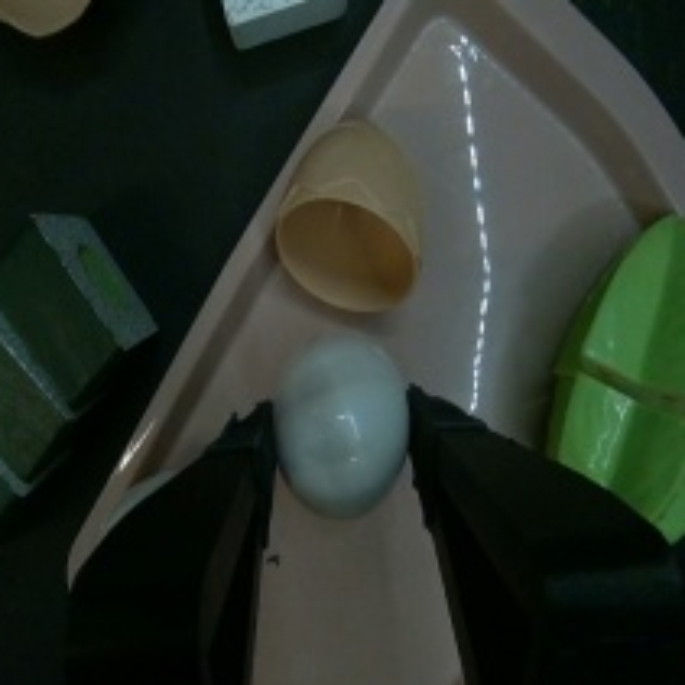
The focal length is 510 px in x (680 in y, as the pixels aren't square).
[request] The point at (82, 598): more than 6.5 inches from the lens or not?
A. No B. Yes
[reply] A
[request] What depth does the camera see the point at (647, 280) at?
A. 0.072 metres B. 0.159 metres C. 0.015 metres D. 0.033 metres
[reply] B
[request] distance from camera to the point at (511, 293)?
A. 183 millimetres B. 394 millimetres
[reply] A
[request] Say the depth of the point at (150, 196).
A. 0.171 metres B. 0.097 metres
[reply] A
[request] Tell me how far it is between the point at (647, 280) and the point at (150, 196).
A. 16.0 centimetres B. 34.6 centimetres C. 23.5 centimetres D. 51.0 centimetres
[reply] A
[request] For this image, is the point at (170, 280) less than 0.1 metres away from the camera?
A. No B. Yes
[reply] A
